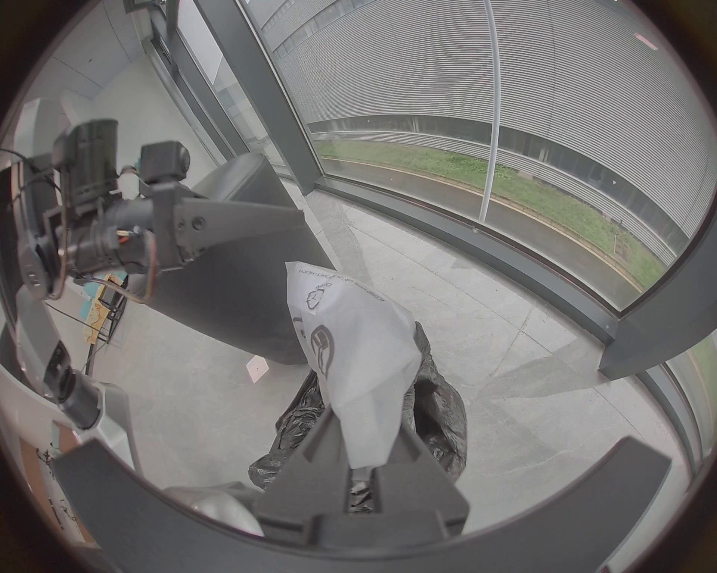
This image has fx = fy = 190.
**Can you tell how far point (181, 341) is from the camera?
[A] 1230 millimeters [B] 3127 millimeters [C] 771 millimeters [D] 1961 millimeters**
C

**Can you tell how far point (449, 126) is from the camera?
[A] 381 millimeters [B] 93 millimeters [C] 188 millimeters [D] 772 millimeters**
A

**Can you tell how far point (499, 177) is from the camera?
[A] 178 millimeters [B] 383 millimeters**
B

